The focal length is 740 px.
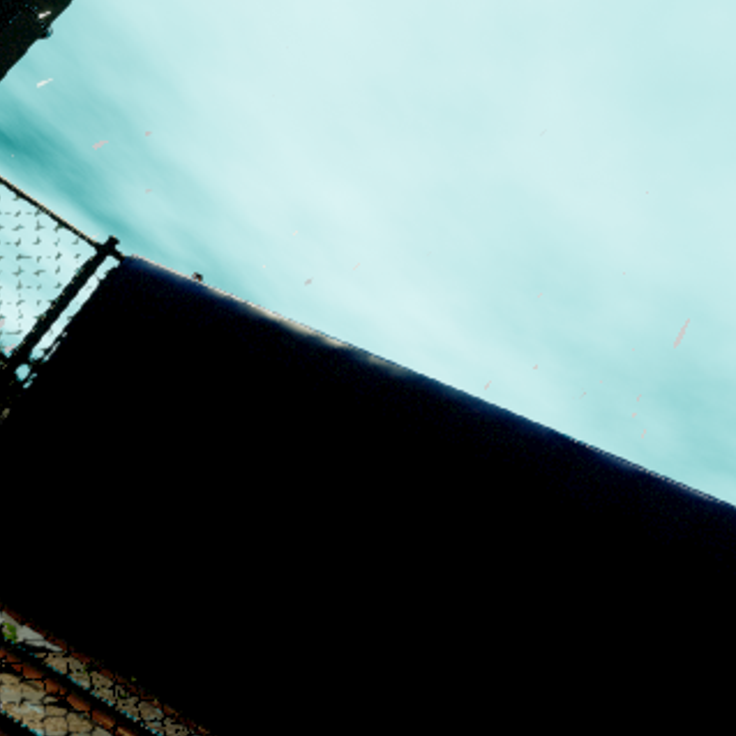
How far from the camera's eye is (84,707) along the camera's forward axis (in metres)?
7.24

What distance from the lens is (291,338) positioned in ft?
13.3

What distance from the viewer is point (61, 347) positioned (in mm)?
4337

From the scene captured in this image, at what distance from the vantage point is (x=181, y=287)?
440 cm

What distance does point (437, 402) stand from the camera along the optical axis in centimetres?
368

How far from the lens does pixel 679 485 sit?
323 cm

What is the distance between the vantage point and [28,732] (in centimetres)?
512
